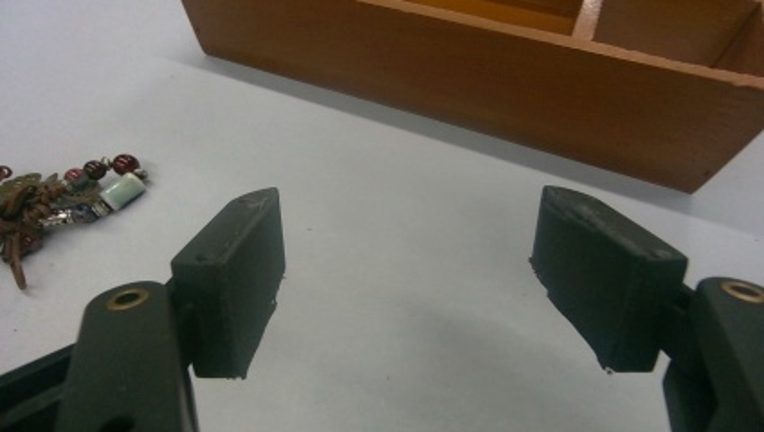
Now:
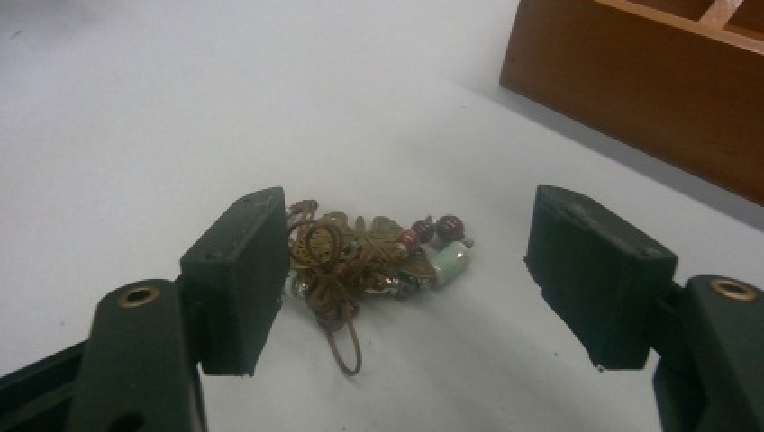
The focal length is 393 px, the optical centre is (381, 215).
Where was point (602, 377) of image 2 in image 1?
hidden
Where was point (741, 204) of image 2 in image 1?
[373, 108]
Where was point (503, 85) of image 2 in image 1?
[209, 54]
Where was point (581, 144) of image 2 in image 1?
[263, 88]
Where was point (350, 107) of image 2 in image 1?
[69, 92]
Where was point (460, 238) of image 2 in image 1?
[131, 171]
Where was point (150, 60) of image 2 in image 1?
out of view
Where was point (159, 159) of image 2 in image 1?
out of view
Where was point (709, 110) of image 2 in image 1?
[317, 40]
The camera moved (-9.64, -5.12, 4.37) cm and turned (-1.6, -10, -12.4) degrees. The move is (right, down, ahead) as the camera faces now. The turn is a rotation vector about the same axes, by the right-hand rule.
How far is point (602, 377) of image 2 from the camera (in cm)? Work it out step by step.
Match in image 1: hidden, so can't triangulate
Estimated depth ≈ 11.8 cm
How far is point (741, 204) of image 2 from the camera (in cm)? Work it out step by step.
Match in image 1: (373, 108)
Lens distortion: small
Corrected for the turn = (373, 108) rotated by (1.6, 10, 12.4) degrees = (467, 103)
Shift in x = 467 - 741 = -274 px
Pixels from centre = 467 - 381 = 86 px
Depth = (focal length · move right - pixels from centre · move ahead) / shift = (393 · (-9.64) - 86 · 4.37) / (-274) = (-3788.52 - 375.82) / (-274) = -4164.34 / (-274) = 15.2 cm
